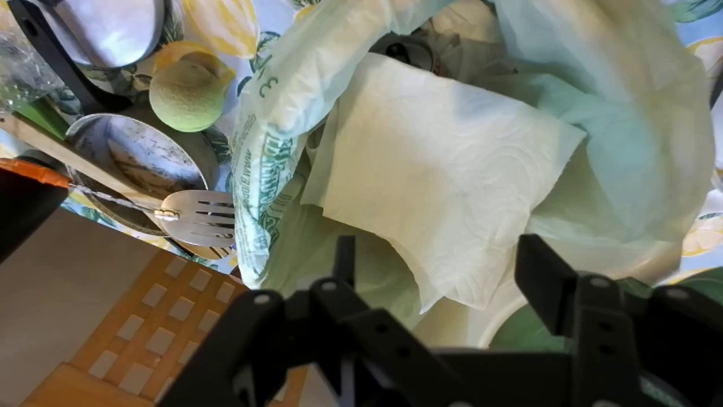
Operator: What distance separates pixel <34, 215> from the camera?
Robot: 49.2 centimetres.
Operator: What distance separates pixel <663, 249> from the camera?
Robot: 19.8 centimetres.
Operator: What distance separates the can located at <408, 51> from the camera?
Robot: 31.3 centimetres.
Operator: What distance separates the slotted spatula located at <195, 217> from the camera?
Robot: 46.0 centimetres.
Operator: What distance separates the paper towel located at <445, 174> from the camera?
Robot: 29.8 centimetres.
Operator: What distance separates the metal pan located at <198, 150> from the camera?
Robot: 44.9 centimetres.
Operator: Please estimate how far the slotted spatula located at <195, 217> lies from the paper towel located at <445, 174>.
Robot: 29.7 centimetres.
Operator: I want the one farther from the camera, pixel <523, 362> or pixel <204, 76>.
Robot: Pixel <204, 76>.
